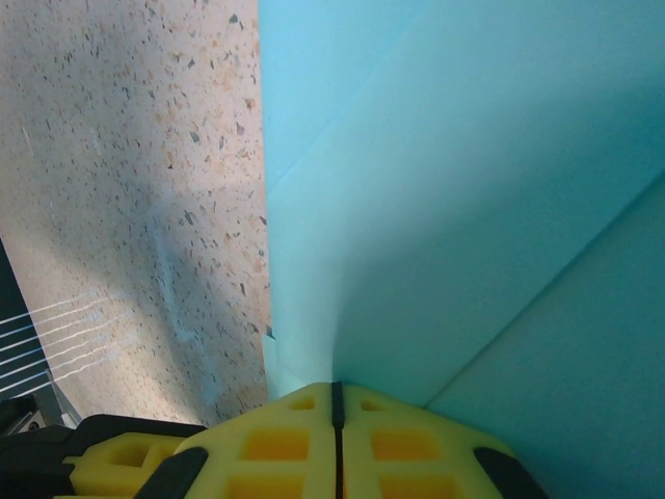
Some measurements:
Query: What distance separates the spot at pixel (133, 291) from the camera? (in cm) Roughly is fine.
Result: About 18 cm
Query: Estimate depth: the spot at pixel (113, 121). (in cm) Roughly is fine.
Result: About 14 cm
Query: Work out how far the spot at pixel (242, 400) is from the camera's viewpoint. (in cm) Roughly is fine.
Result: About 14 cm
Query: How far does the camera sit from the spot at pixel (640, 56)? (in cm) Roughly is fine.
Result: About 4 cm
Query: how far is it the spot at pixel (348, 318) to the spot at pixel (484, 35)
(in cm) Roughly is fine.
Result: About 5 cm
